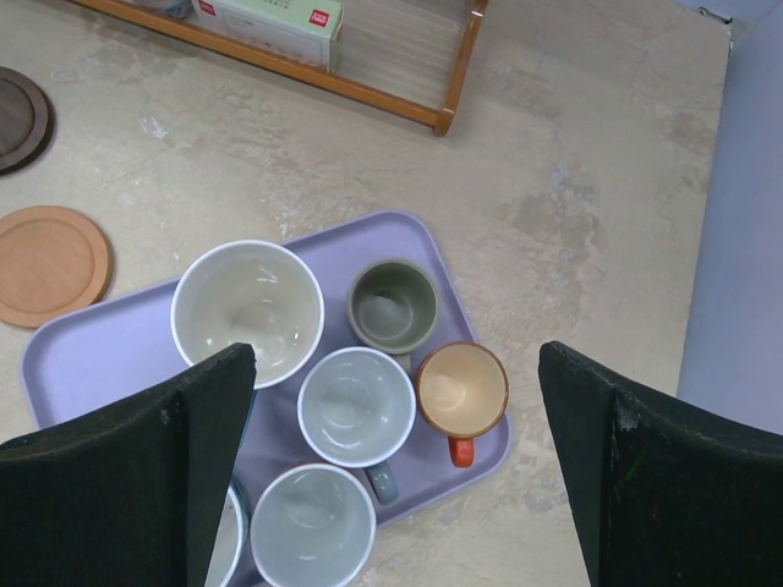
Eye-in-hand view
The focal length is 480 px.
Which direction, left or right, would you tug the tan coaster at (55, 256) to get it nearer the middle of the image? Format: JSON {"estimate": "right"}
If someone accidentally deleted half the image and the part of the lavender tray at (102, 354) vanished, which half went, right or left? Format: JSON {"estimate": "left"}
Which vertical rule-of-thirds line is the tan coaster at (55, 256) farther from: left or right? Format: JSON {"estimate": "right"}
